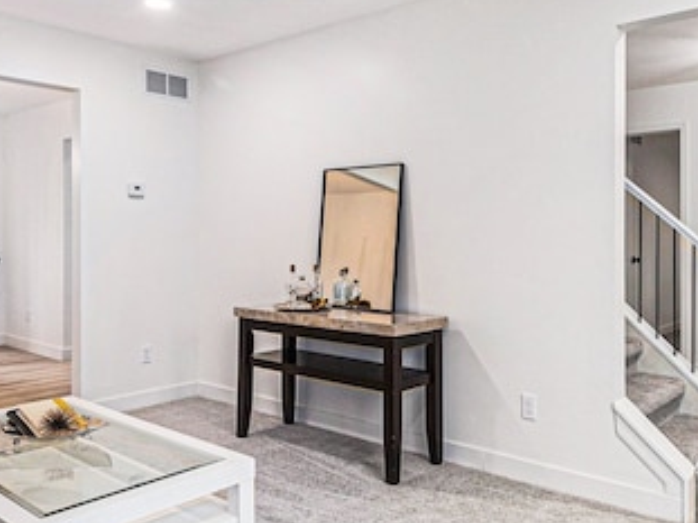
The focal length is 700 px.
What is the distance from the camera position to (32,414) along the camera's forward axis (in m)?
2.58

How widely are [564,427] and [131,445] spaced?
6.37ft

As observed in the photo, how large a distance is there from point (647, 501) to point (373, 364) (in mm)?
1518

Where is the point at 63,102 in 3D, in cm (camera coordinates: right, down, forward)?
(-270, -151, 670)

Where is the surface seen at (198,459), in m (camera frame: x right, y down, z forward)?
(-0.48, 0.63, 2.23)

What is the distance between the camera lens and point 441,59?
3696 millimetres

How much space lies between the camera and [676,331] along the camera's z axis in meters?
6.75

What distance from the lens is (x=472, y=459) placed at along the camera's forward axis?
354cm

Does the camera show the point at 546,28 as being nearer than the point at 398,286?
Yes

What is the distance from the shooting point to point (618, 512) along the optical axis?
9.73 ft

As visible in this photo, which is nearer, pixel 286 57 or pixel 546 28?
pixel 546 28

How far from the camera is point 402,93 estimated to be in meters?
3.88

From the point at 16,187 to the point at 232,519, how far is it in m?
6.37

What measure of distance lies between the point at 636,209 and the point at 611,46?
3.67 meters

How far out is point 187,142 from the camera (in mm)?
5092

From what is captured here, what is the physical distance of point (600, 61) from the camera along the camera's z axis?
10.2 ft

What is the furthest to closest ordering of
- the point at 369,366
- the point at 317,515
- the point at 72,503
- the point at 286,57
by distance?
the point at 286,57 > the point at 369,366 > the point at 317,515 > the point at 72,503

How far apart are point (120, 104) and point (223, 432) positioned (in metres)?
2.27

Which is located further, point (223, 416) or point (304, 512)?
point (223, 416)

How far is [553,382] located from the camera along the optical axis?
3267 mm

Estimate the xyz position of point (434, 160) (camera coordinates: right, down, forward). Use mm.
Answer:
(460, -540, 3741)

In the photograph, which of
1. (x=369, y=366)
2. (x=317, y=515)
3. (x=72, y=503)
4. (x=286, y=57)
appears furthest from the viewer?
(x=286, y=57)

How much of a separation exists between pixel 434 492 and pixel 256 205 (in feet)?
7.67
